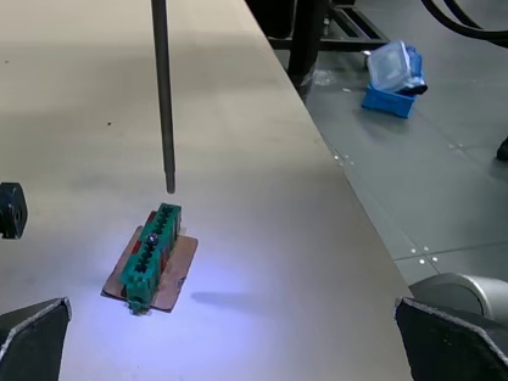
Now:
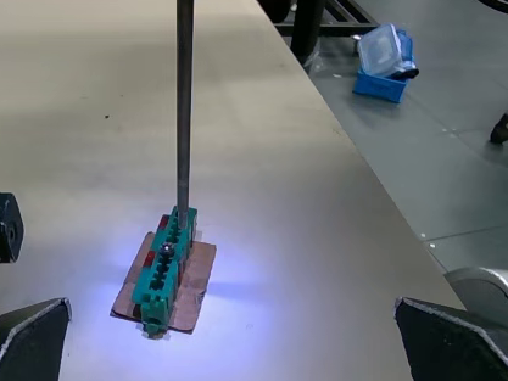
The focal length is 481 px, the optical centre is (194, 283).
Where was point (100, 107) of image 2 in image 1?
[103, 115]
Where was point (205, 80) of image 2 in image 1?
[198, 91]
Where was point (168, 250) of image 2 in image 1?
[153, 239]
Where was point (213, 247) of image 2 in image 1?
[195, 241]
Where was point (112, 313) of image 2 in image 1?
[103, 293]
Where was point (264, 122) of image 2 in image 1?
[252, 132]
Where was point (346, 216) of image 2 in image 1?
[317, 217]
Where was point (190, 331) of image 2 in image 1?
[169, 310]
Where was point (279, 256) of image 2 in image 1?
[253, 250]
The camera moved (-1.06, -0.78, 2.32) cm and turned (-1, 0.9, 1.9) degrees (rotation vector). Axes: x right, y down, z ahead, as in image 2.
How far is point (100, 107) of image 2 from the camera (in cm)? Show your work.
In image 1: (103, 115)
Lens distortion: small
With the camera's turn undone = (103, 115) rotated by (1, -0.9, -1.9) degrees = (89, 108)
Disparity in x = 89 - 100 = -11 px
Pixels from centre = 89 - 194 = -105 px
Depth = (focal length * move right - pixels from centre * move ahead) / disparity = (481 * (-1.06) - (-105) * 2.32) / (-11) = (-509.86 - (-243.6)) / (-11) = -266.26 / (-11) = 24.2 cm
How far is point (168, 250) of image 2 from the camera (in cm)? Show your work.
In image 1: (153, 239)
Lens distortion: small
With the camera's turn undone = (153, 239) rotated by (1, -0.9, -1.9) degrees = (144, 232)
Disparity in x = 144 - 168 = -24 px
Pixels from centre = 144 - 194 = -50 px
Depth = (focal length * move right - pixels from centre * move ahead) / disparity = (481 * (-1.06) - (-50) * 2.32) / (-24) = (-509.86 - (-116)) / (-24) = -393.86 / (-24) = 16.4 cm
